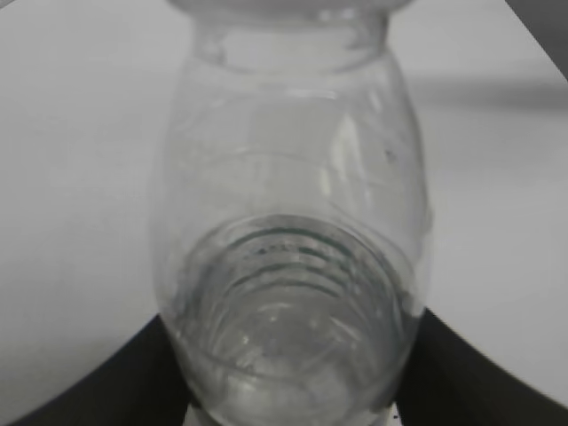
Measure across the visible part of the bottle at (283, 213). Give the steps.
True size ≈ 15.6 cm
Opposite edges: (153, 213), (430, 213)
Size in the image = 430 − 153 = 277 px
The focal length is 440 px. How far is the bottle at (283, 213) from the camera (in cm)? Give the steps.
Distance from the camera = focal length × true size ÷ size in the image = 440 × 15.6 ÷ 277 = 24.8 cm
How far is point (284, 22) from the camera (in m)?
0.426
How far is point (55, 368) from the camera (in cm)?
18.0
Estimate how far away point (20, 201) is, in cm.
25.6
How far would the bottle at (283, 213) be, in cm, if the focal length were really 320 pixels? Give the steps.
Distance from the camera = focal length × true size ÷ size in the image = 320 × 15.6 ÷ 277 = 18.0 cm
